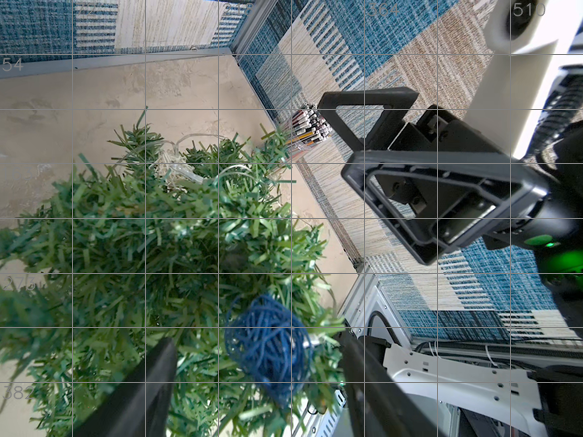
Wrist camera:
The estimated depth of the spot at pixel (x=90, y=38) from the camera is 15.8 inches.
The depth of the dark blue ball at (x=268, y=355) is 3.6 inches.
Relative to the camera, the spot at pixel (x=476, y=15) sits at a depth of 17.7 inches.
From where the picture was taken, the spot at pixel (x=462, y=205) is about 5.8 inches away.
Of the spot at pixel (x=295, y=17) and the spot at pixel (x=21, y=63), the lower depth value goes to the spot at pixel (x=21, y=63).
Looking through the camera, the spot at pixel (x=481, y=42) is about 18.2 inches away.
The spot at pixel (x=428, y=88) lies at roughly 20.8 inches from the camera.
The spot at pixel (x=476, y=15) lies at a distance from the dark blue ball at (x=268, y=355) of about 23.8 inches.
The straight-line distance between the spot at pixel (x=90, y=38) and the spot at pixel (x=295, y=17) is 17.8 inches.
